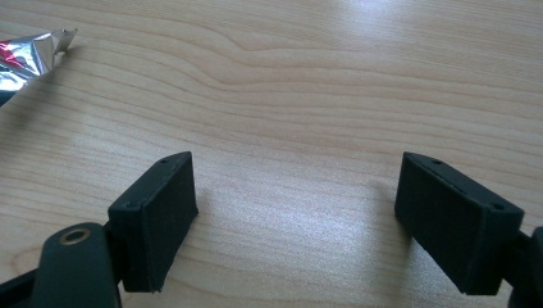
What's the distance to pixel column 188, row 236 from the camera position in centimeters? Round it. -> Approximately 10 cm.
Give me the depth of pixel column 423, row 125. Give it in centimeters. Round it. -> Approximately 12 cm.
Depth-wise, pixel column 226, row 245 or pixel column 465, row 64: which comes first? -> Pixel column 226, row 245.
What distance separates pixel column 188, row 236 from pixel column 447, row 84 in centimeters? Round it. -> Approximately 13 cm.
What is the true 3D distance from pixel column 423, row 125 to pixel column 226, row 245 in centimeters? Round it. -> Approximately 10 cm.
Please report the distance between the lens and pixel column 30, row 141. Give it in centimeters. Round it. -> Approximately 12 cm.
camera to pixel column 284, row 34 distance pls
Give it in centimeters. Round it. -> Approximately 15 cm.
